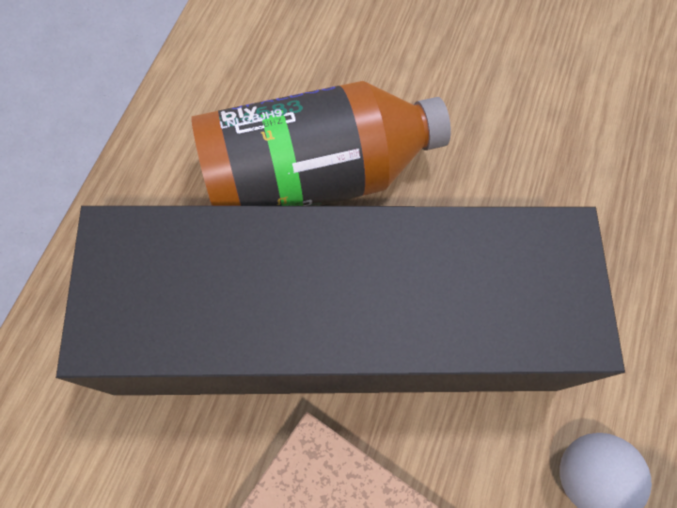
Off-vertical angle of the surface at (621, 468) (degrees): 79°
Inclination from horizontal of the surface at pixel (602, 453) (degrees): 38°
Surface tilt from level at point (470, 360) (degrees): 0°
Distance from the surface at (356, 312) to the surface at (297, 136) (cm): 10.4cm
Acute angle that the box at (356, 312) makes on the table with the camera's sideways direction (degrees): 1°
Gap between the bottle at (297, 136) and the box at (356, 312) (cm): 0.9cm
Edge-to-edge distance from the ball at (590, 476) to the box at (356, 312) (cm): 2.5cm
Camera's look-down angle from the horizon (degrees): 71°
